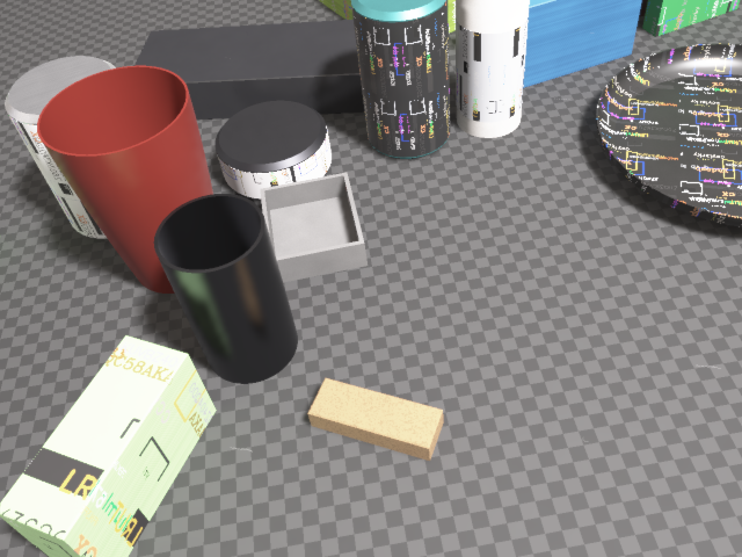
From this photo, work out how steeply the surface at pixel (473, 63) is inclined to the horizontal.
90°
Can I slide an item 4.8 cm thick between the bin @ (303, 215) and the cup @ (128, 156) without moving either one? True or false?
false
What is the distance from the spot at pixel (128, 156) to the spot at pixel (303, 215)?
15.7 cm
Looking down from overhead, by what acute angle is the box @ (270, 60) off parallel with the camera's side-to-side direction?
3°
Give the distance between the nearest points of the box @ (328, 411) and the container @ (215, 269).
3.3 cm
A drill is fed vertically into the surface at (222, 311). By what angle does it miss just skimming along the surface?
0°
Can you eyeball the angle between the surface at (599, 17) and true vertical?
0°
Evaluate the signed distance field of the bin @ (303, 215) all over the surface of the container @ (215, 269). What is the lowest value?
2.2 cm
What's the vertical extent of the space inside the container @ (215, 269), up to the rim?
9.9 cm
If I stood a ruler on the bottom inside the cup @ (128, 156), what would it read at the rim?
12.3 cm
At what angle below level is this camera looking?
48°
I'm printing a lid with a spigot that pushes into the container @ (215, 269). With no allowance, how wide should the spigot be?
5.4 cm
